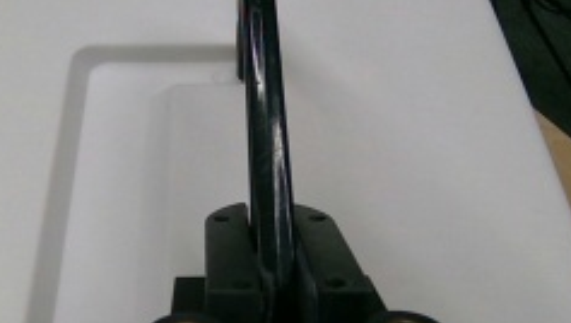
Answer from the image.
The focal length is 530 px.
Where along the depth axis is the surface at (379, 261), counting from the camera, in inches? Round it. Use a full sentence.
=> The surface at (379, 261) is at a depth of 7 in.
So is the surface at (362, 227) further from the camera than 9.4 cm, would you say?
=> Yes
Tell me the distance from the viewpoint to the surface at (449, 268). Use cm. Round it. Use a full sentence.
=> The estimated depth of the surface at (449, 268) from the camera is 17 cm.
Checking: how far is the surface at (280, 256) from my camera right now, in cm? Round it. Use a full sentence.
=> Relative to the camera, the surface at (280, 256) sits at a depth of 9 cm.
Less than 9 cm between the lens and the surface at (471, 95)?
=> No
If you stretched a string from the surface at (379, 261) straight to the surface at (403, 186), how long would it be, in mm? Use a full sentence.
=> The distance separating the surface at (379, 261) and the surface at (403, 186) is roughly 31 mm.
